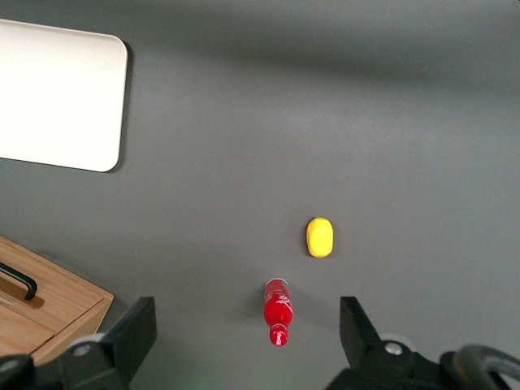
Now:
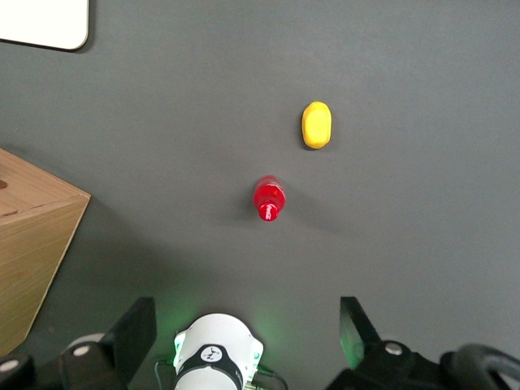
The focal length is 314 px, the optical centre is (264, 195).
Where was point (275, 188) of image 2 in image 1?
[283, 306]
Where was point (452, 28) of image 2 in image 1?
[438, 152]
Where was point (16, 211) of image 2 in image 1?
[54, 334]
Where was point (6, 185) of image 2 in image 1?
[43, 302]
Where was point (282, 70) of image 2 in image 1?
[288, 188]
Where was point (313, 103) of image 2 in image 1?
[316, 220]
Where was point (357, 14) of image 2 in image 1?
[354, 141]
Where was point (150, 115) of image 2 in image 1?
[170, 226]
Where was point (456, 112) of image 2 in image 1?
[445, 223]
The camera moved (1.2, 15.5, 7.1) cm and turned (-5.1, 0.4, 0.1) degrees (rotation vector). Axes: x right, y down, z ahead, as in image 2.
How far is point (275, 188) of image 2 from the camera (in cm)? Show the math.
In image 1: (283, 306)
Lens distortion: small
Corrected for the turn = (283, 306) rotated by (5.1, -0.4, -0.1) degrees = (280, 275)
Disparity in y = 275 - 188 = 87 px
Pixels from centre = 275 - 195 = 80 px
Depth = (focal length × move down - pixels from centre × move ahead) / disparity = (314 × 15.5 - 80 × 7.1) / 87 = (4867 - 568) / 87 = 4299 / 87 = 49.4 cm
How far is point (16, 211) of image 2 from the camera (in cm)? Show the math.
In image 1: (54, 334)
Lens distortion: small
Corrected for the turn = (54, 334) rotated by (5.1, -0.4, -0.1) degrees = (58, 303)
Disparity in y = 303 - 211 = 92 px
Pixels from centre = 303 - 195 = 108 px
Depth = (focal length × move down - pixels from centre × move ahead) / disparity = (314 × 15.5 - 108 × 7.1) / 92 = (4867 - 766.8) / 92 = 4100.2 / 92 = 44.6 cm
